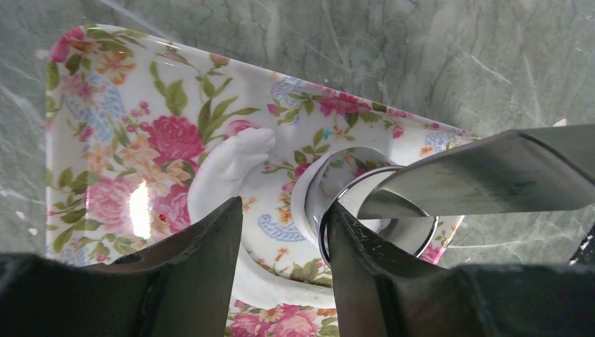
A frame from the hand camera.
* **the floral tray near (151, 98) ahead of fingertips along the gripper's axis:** 0.033 m
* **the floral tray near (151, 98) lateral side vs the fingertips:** Left
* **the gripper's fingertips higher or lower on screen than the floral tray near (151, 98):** Lower
